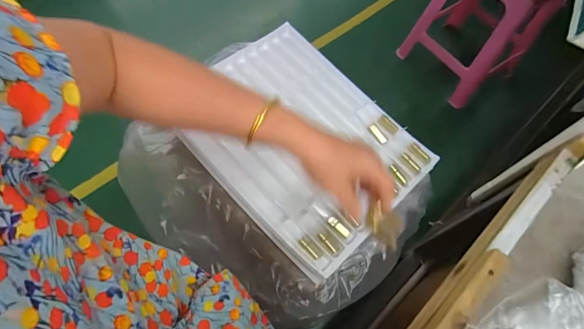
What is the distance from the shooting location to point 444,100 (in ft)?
4.41

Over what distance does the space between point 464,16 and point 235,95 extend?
56.48 inches

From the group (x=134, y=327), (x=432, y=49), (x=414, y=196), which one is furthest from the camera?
(x=432, y=49)

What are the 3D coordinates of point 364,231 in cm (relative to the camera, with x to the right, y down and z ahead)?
(11.4, 10.5, 53.1)

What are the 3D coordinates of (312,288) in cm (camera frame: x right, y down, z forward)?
(3.2, 19.7, 53.7)

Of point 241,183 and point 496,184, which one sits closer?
point 241,183

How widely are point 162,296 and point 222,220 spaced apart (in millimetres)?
250

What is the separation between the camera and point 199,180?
1.968 feet

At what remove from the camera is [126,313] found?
27.1 centimetres

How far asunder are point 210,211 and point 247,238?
0.08 m

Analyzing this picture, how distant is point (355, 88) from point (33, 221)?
0.57 meters

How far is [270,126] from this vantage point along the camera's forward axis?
0.33 m

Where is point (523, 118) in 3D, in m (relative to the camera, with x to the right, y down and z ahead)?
(0.794, -0.157, 1.160)

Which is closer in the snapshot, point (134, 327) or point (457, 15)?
point (134, 327)

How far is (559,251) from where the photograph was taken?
0.39 meters

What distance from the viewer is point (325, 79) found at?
660 mm

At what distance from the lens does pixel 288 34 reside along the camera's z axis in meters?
0.70

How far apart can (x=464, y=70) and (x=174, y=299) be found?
1.24 metres

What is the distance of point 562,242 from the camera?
39.4 centimetres

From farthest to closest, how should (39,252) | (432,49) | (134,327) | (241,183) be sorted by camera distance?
(432,49), (241,183), (134,327), (39,252)

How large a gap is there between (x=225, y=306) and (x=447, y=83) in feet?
4.22

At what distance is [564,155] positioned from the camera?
0.46 m

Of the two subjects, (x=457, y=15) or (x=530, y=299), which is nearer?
(x=530, y=299)
